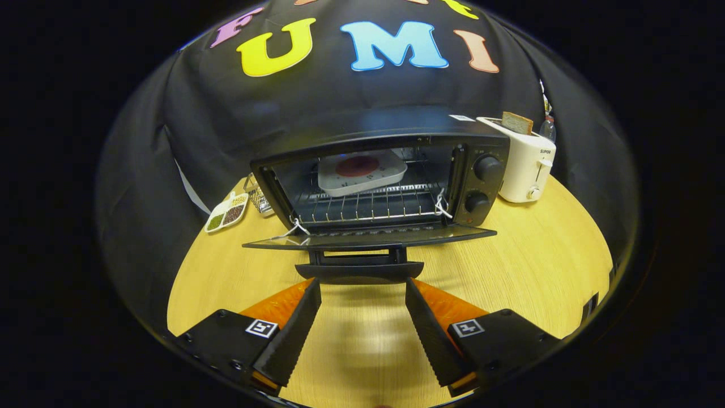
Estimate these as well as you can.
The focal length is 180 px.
Prompt: At which pixel can you see the door handle, and how far away, in centimeters? Write 'skip' for anything that's not in the picture.
Response: column 359, row 271, 14 cm

Prompt: Camera distance of pixel column 468, row 209? I need it in centimeters. No need to be exact.
Response: 20 cm

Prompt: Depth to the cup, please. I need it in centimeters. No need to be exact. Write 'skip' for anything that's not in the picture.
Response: skip

